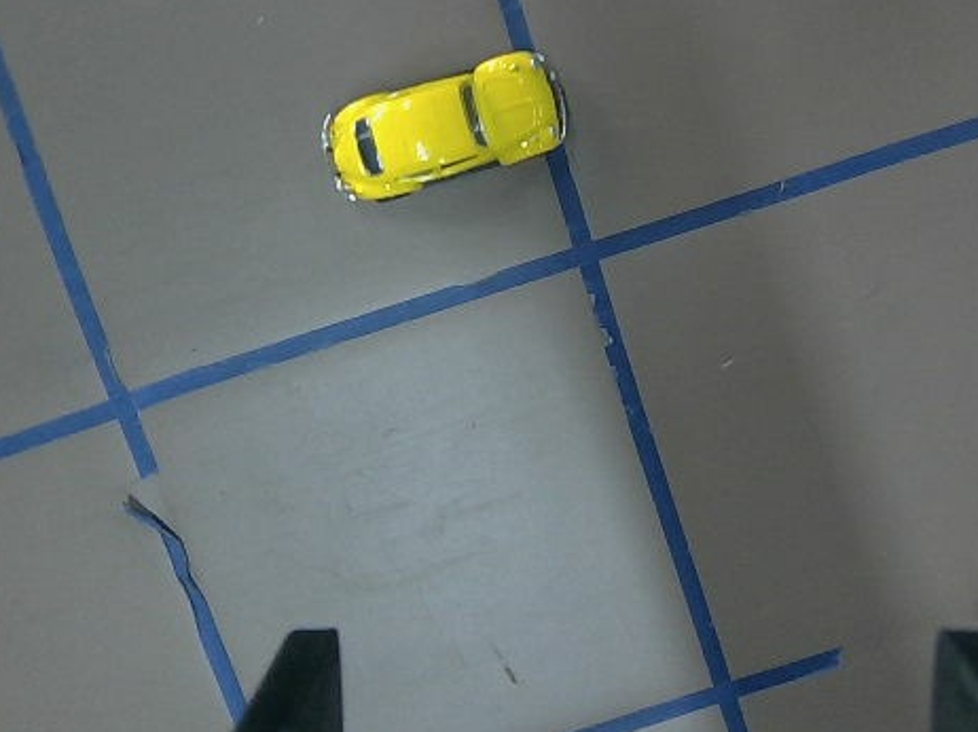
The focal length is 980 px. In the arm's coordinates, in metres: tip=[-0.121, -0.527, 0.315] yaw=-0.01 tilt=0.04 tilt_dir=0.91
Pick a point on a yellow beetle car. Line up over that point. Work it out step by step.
Yellow beetle car: pixel (498, 113)
Spot straight below the gripper: (568, 363)
Error right in the picture ≈ -0.031 m
Error up in the picture ≈ 0.120 m
Picture right, in the arm's axes = (cos(yaw), sin(yaw)) = (cos(-0.01), sin(-0.01)) = (1.000, -0.010)
Picture up, in the arm's axes = (-sin(yaw), cos(yaw)) = (0.010, 1.000)
Move = error right * picture right + error up * picture up = -0.031 * (1.000, -0.010) + 0.120 * (0.010, 1.000) = (-0.030, 0.120) m
New position = tip + move = (-0.121, -0.527) + (-0.030, 0.120) = (-0.151, -0.407) m
Distance to move = sqrt((-0.030)^2 + 0.120^2) = 0.124 m
Lined up before moving (within 0.02 m)? 0.124 >= 0.02, so no
